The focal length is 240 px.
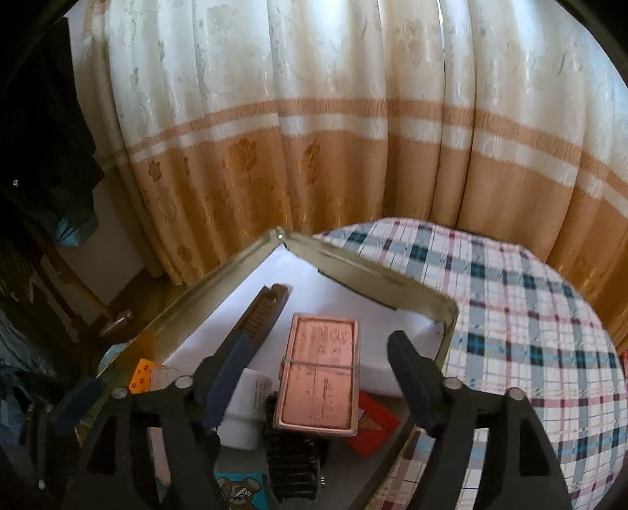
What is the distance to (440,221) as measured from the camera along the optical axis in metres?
0.364

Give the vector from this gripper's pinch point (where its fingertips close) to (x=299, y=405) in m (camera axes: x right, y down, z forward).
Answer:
(-0.010, 0.031, -0.022)

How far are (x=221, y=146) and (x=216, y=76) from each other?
16.0cm

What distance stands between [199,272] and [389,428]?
93.8 cm

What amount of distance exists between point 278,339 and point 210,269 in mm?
801

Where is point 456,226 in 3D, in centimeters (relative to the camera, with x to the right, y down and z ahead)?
(23.6, -7.5, 35.4)

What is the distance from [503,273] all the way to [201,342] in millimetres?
351

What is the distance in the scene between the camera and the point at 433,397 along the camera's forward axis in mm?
64

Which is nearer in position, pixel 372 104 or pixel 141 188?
pixel 372 104

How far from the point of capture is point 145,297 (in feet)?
3.438

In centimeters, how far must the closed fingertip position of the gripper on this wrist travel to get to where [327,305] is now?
9.8

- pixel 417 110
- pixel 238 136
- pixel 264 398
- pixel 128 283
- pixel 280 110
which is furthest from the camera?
pixel 128 283

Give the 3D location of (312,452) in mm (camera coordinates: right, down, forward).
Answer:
(-2, 99, 104)

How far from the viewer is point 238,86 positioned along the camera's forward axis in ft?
1.209

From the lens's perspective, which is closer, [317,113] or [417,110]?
[417,110]

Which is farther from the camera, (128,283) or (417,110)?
(128,283)

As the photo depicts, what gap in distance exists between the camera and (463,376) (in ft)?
0.549

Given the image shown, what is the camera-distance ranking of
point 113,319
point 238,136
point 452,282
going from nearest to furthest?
point 452,282 < point 238,136 < point 113,319

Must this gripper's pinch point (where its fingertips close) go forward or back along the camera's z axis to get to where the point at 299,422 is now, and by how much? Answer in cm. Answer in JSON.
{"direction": "back", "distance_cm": 2.9}

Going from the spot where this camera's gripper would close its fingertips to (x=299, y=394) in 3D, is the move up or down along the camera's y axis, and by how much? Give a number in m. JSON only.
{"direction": "down", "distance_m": 0.027}

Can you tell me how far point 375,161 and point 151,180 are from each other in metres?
0.715

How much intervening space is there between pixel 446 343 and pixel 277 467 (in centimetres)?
13.5

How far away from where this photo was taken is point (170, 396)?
0.063 metres

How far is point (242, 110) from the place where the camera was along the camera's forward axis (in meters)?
0.406

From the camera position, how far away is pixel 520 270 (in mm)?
234

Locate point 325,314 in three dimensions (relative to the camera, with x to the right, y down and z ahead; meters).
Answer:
(0.008, 0.041, 0.219)

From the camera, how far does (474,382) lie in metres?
0.161
